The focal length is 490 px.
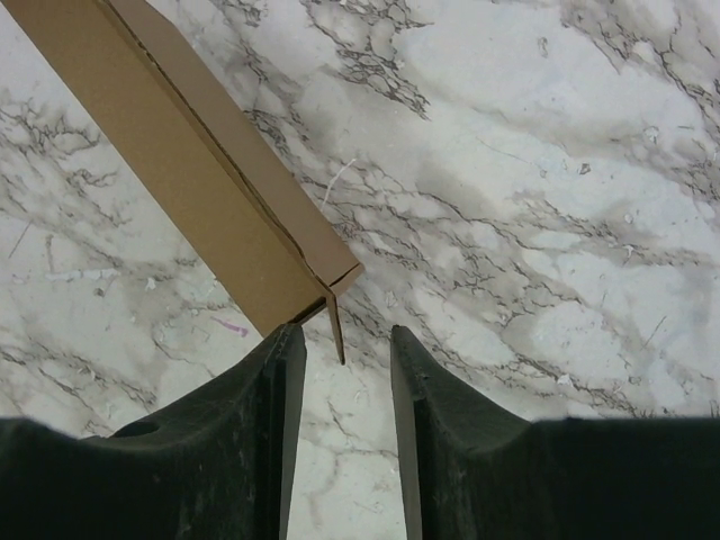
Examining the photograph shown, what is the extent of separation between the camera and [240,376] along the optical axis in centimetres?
10.1

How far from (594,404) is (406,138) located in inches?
8.17

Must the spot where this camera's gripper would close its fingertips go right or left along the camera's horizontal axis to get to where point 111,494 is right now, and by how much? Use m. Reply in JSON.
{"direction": "left", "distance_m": 0.018}

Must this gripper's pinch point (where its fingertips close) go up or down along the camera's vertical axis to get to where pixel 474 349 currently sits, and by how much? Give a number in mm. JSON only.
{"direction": "down", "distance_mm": 31}

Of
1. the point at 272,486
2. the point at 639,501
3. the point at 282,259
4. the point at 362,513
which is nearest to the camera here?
the point at 639,501

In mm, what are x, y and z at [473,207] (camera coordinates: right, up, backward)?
(71, 39, -307)

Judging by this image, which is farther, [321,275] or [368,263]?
[368,263]

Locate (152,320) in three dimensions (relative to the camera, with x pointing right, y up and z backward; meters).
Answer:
(-0.139, -0.034, -0.328)

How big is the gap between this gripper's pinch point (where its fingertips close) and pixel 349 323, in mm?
170

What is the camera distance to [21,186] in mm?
328

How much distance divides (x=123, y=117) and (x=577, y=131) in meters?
0.253

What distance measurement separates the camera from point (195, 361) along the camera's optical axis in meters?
0.327

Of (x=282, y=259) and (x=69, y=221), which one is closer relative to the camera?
(x=282, y=259)

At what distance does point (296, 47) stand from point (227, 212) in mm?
172

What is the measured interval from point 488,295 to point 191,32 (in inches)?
9.98

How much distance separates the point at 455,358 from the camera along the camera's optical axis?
0.314 metres

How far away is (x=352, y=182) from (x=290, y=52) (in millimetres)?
91

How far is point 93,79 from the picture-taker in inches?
7.35

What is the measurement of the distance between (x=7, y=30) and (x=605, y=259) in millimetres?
416

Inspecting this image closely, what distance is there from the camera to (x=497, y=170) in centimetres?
30.4

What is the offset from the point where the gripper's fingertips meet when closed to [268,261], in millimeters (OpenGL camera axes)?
(-30, 23, -36)

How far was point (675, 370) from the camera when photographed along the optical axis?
0.305 meters

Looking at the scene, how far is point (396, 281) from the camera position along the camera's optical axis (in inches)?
12.35

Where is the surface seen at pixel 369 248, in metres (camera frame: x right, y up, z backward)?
(0.006, 0.014, -0.314)

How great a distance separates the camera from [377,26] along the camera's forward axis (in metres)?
0.304

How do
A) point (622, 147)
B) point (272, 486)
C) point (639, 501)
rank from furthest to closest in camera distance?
point (622, 147) → point (272, 486) → point (639, 501)

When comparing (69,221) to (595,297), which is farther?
(69,221)
